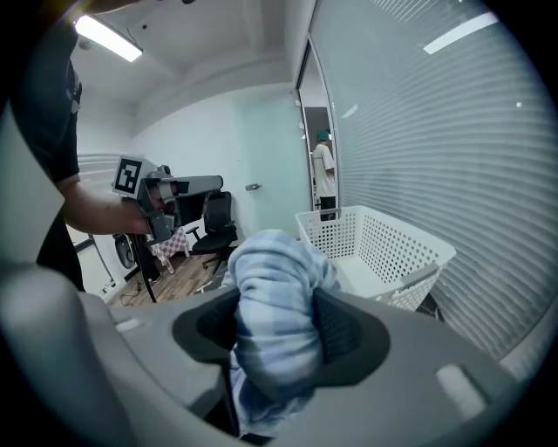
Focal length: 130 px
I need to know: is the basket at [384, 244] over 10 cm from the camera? yes
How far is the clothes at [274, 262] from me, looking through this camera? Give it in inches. roughly 3.3 in
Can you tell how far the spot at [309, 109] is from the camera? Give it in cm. roughly 158.0 cm
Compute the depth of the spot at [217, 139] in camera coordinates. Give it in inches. roughly 63.9 in
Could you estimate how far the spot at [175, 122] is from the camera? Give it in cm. roughly 150.6 cm
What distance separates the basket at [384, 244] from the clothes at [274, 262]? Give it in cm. roughly 40.4 cm
